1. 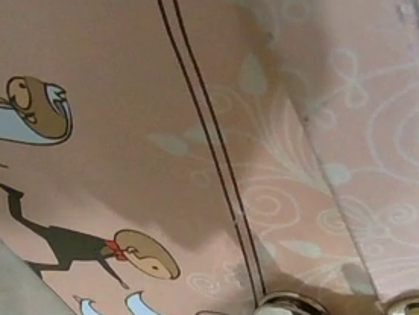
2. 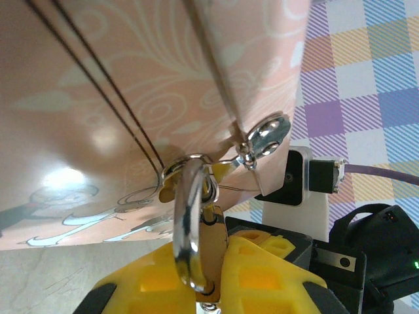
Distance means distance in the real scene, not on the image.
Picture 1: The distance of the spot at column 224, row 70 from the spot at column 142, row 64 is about one centimetre.
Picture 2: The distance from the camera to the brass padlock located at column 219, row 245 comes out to eight centimetres.
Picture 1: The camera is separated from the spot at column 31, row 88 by seven centimetres.
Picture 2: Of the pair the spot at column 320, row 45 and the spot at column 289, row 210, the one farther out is the spot at column 320, row 45.
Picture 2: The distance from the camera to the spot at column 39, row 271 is fifteen centimetres.
